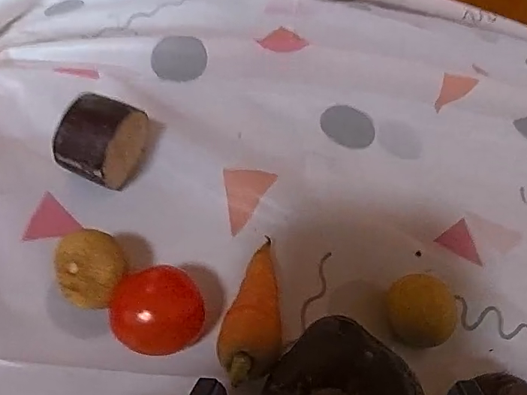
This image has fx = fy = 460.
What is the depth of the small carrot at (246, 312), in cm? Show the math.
Physical size ≈ 1.7 cm
Edge pixels: (226, 312), (280, 312)
Apparent size = 280 - 226 = 54 px
Distance from the camera = focal length * physical size / apparent size = 460 * 1.7 / 54 = 14.5 cm
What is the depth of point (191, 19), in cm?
25.8
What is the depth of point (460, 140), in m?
0.26
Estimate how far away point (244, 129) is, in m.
0.21
